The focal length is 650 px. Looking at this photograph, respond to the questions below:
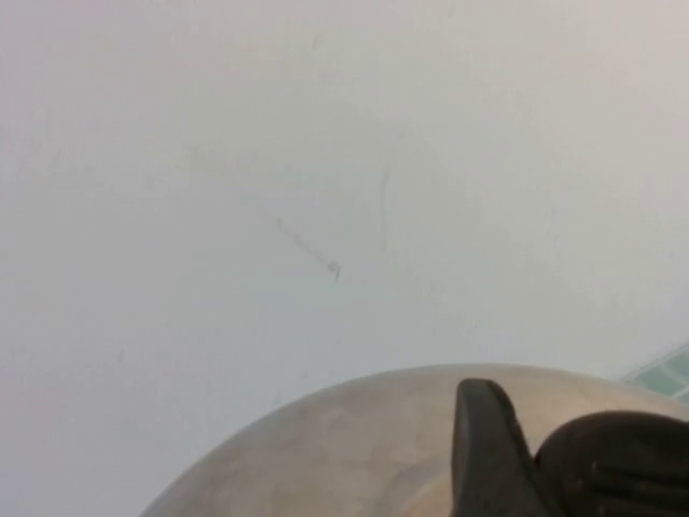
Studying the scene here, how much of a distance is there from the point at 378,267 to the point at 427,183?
0.225 ft

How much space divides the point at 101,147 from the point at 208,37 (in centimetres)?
7.8

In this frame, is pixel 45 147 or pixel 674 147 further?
pixel 674 147

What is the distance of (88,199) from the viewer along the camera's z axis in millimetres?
320

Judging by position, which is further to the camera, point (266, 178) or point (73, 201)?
point (266, 178)

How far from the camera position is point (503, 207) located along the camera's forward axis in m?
0.506

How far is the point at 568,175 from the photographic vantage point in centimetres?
53.6

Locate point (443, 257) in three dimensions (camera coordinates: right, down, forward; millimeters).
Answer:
(77, -7, 487)

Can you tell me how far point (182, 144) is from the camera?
1.117 ft

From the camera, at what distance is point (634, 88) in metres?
0.543

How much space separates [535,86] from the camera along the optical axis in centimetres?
47.9

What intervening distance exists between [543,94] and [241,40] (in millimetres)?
247

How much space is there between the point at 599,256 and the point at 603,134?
11.8 centimetres

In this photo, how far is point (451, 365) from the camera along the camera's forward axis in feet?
1.703

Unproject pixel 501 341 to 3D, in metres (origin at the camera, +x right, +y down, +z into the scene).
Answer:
(0.138, 0.064, 0.560)

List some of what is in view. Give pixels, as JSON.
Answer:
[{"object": "knob", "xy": [630, 464]}]

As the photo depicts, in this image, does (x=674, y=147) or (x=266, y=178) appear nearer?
(x=266, y=178)

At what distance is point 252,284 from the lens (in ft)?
1.286
